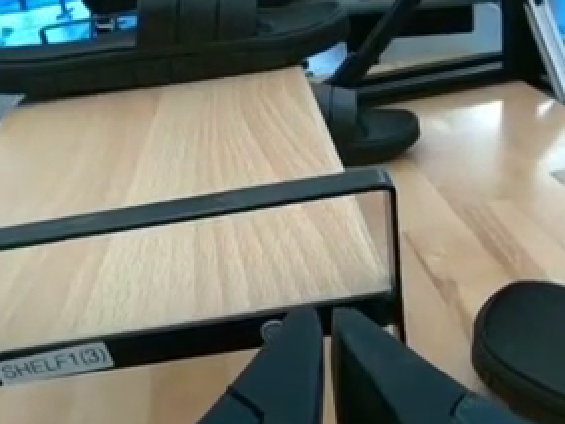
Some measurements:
Q1. How much distance separates the camera from pixel [282, 236], in inches?
A1. 7.9 inches

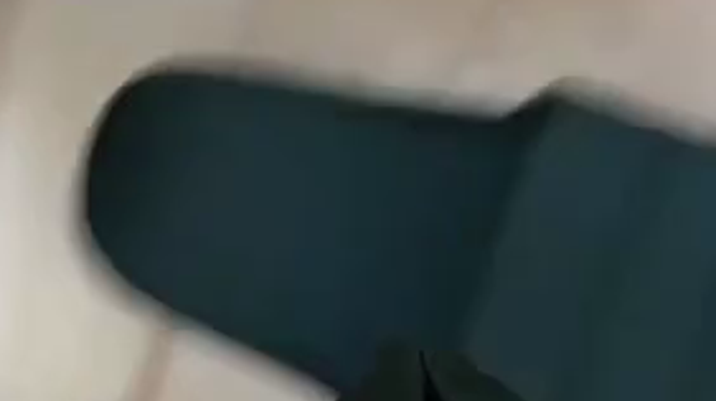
Q2. How much distance separates the camera from pixel [260, 199], in inches?
A2. 10.3 inches

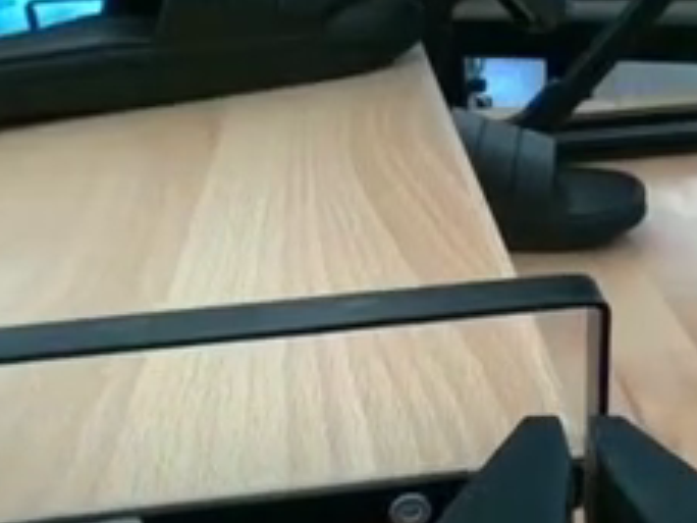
Q3. How much distance separates the camera from pixel [548, 117], in inches?
A3. 29.6 inches

